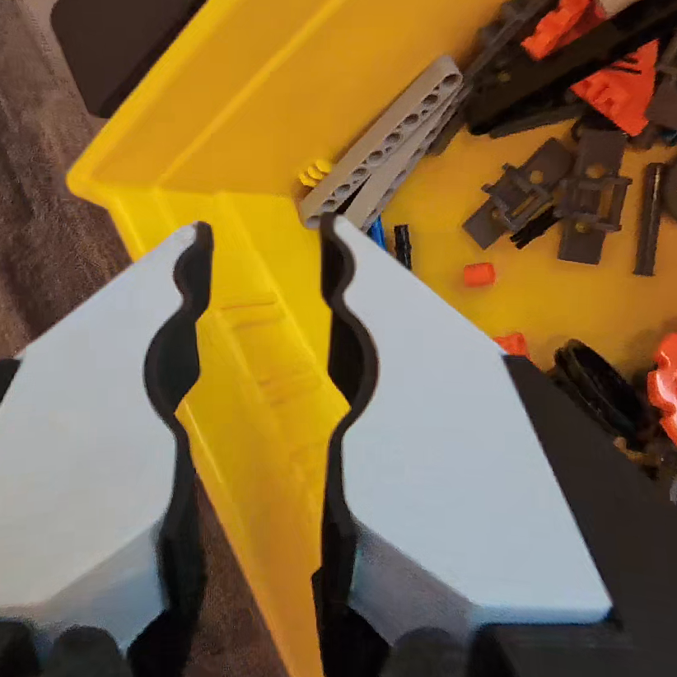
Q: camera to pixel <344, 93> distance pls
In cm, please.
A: 18.8
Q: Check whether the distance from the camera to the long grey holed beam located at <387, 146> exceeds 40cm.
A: No
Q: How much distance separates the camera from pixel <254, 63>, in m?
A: 0.159
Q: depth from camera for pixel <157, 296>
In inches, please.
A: 4.1
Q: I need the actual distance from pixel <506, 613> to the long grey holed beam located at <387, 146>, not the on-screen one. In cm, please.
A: 16.7
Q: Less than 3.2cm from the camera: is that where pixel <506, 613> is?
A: No
